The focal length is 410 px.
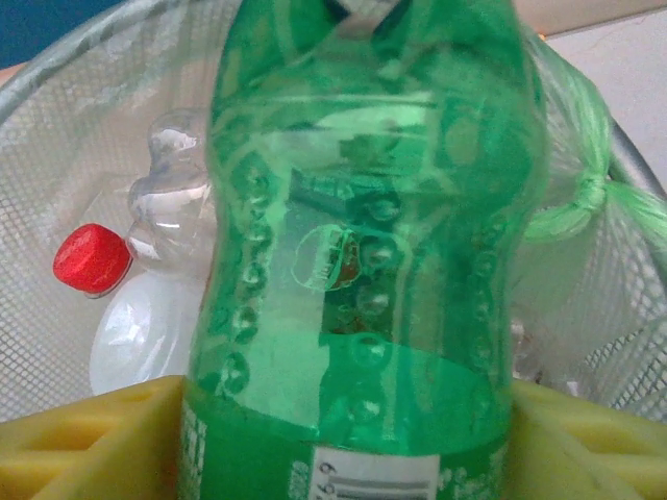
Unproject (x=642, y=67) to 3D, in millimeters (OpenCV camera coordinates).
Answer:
(278, -163, 362)

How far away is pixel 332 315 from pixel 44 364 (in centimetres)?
19.4

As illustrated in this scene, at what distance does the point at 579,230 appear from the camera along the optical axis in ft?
0.320

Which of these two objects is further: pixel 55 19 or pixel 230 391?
pixel 55 19

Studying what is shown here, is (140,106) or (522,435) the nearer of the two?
(522,435)

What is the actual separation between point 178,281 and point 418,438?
117 millimetres

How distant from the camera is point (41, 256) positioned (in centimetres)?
19.0

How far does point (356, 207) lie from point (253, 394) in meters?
0.033

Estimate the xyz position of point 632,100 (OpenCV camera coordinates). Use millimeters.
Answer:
(267, -133, 360)

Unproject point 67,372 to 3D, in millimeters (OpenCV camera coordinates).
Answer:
(-131, 61, 200)

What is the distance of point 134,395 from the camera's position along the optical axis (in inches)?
3.16

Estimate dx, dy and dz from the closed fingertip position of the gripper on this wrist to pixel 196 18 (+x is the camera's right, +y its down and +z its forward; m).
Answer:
(-0.049, -0.116, 0.049)

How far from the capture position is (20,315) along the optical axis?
0.614 ft

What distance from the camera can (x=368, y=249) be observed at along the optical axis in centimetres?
6.5

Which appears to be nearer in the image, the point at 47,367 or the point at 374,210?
the point at 374,210

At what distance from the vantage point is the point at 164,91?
168mm

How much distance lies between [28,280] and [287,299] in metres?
0.181

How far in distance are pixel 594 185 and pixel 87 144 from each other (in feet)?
0.617

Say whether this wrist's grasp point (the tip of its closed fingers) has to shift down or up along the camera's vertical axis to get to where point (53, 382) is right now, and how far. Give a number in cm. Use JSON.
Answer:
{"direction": "down", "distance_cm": 3.0}

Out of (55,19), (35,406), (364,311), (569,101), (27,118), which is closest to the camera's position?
(364,311)

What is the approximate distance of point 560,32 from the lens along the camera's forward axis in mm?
395

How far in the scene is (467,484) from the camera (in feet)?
0.204

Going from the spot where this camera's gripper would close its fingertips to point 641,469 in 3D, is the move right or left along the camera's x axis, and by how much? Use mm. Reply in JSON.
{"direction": "right", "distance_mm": 42}

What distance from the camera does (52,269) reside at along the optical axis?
18.1cm

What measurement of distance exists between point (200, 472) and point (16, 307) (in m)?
0.172

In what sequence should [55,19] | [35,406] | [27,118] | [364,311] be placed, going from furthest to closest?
[55,19], [35,406], [27,118], [364,311]

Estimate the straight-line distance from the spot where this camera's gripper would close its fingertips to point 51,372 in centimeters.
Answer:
17.2
